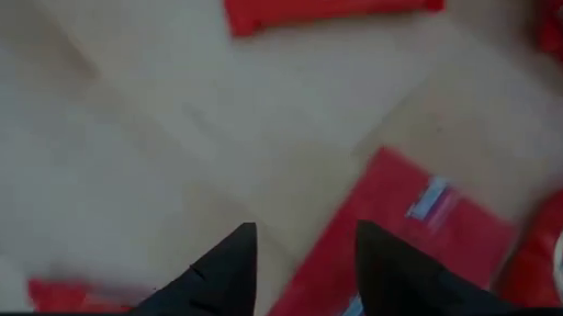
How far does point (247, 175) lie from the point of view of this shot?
15.1 cm.
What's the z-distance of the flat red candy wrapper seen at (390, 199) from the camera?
14.6 cm.
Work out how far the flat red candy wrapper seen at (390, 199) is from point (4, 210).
17.2 cm.
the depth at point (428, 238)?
14.2 cm.
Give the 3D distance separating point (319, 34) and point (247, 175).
6.6 cm.
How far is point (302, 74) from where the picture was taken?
15.1 cm.
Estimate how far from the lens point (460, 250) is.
14.2 cm.
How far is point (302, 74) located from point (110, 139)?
8.9 cm.
